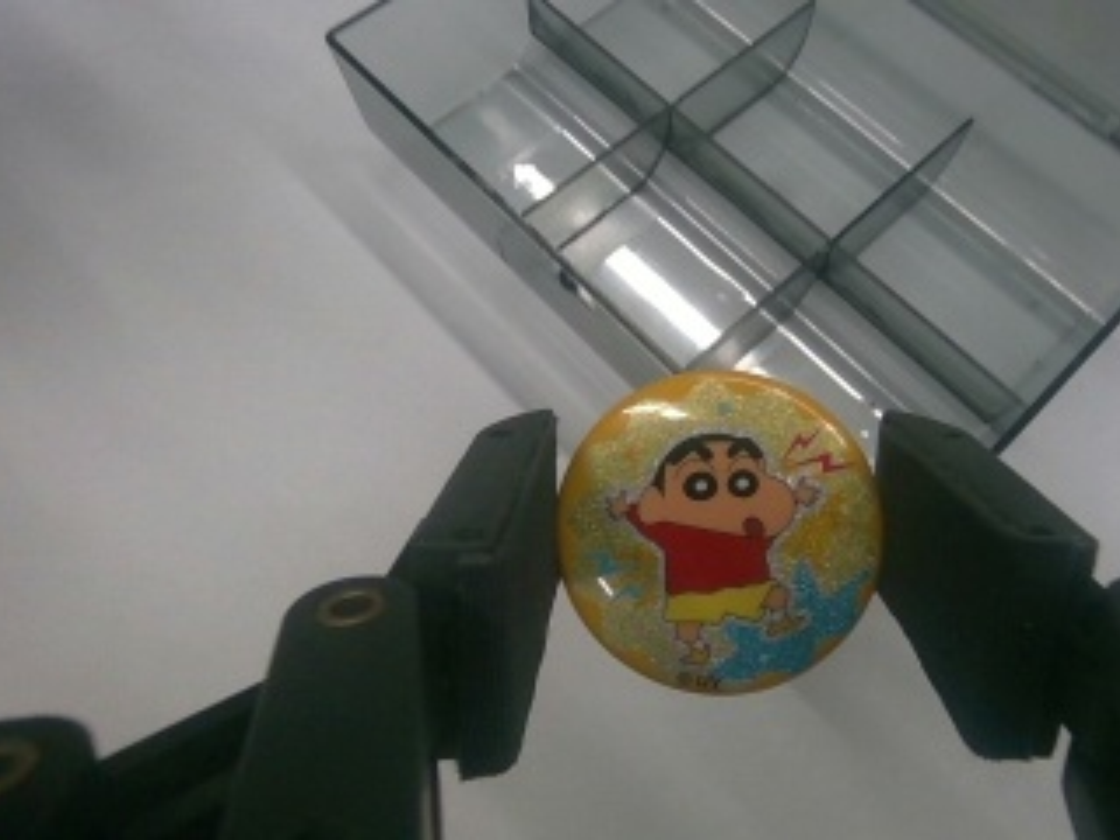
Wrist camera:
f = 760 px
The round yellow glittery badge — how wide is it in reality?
approximately 36mm
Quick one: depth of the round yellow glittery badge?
approximately 85mm
